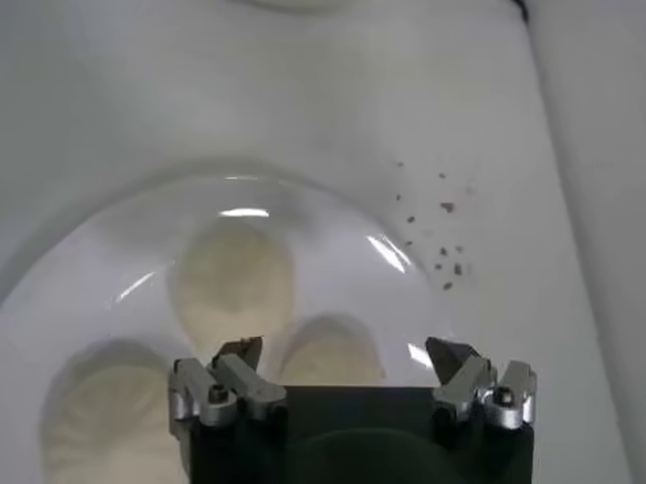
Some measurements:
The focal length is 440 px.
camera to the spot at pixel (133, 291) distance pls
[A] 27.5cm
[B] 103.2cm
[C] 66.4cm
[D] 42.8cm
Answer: [A] 27.5cm
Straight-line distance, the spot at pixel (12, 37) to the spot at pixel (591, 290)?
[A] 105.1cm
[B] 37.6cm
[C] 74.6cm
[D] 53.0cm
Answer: [D] 53.0cm
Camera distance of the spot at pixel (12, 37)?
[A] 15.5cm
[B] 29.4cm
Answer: [B] 29.4cm
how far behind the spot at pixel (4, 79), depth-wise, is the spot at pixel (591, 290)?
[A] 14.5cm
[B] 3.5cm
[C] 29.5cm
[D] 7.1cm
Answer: [A] 14.5cm
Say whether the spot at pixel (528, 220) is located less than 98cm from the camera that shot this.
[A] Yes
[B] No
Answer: [A] Yes
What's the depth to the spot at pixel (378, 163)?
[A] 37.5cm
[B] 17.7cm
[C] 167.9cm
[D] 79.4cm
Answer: [A] 37.5cm
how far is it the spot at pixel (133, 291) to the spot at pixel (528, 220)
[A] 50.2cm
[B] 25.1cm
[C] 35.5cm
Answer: [C] 35.5cm
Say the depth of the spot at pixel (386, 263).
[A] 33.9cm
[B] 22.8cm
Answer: [A] 33.9cm
